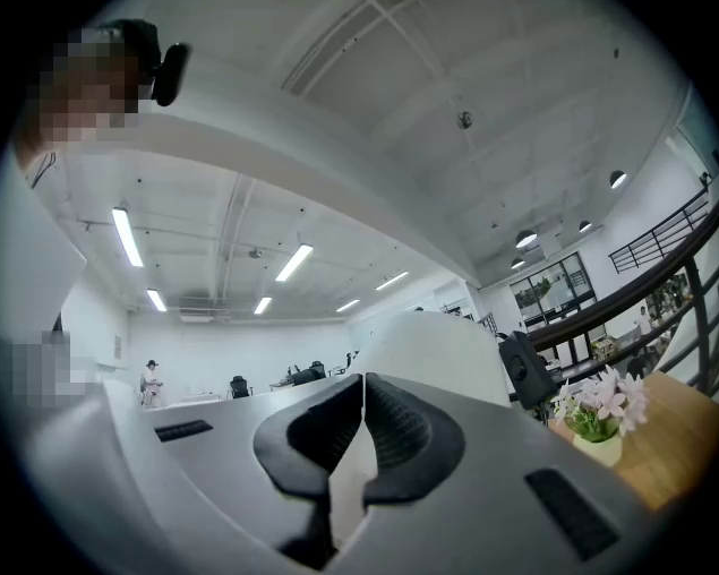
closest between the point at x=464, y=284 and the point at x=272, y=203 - the point at x=272, y=203
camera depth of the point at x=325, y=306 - 23 ft
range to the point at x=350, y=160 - 5 ft
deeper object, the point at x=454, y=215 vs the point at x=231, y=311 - the point at x=231, y=311
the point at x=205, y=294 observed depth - 14 ft
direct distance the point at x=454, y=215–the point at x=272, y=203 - 13 ft
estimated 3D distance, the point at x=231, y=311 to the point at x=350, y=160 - 19 ft
